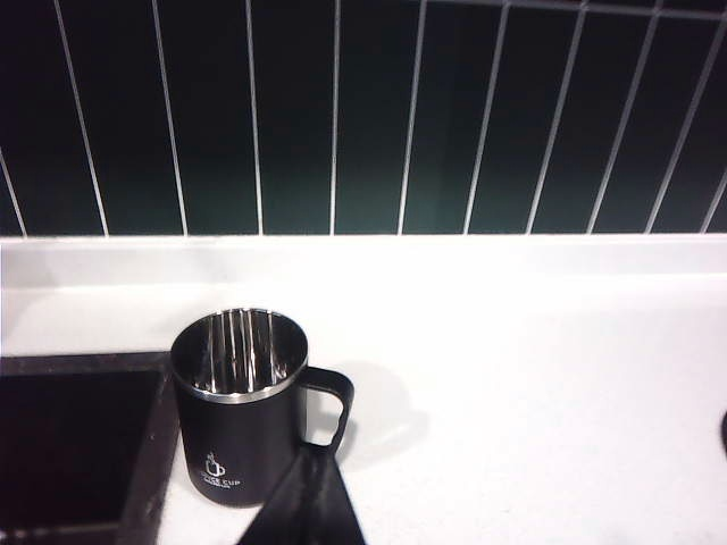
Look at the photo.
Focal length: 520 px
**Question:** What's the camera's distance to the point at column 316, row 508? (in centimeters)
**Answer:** 8.1 cm.

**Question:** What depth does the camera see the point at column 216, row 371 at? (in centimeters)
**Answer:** 36.0 cm.

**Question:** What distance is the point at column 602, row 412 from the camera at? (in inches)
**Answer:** 17.6 in.

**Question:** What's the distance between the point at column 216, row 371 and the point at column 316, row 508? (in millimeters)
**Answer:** 298 mm.

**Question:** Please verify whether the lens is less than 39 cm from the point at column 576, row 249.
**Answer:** No.

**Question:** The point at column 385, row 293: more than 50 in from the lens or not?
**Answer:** No.

